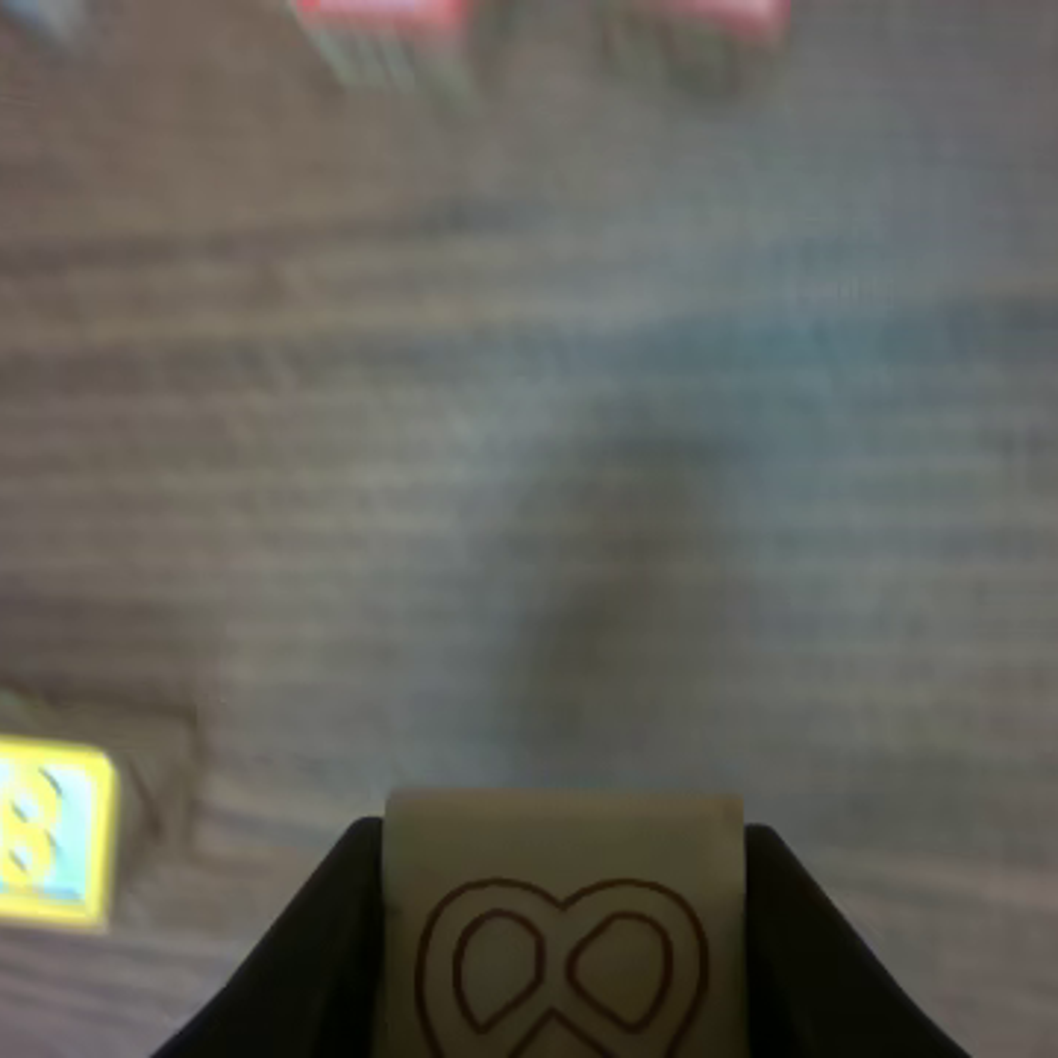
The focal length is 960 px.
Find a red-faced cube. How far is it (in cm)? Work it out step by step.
Position in the image: (692, 42)
Endpoints: (606, 47), (780, 47)
Size in pixels = 780 - 606 = 174 px
Physical size: about 3.4 cm
Distance from the camera = focal length * physical size / size in pixels = 960 * 3.4 / 174 = 18.8 cm
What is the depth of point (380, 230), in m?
0.189
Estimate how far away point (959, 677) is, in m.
0.184
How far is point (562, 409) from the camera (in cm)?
18.7
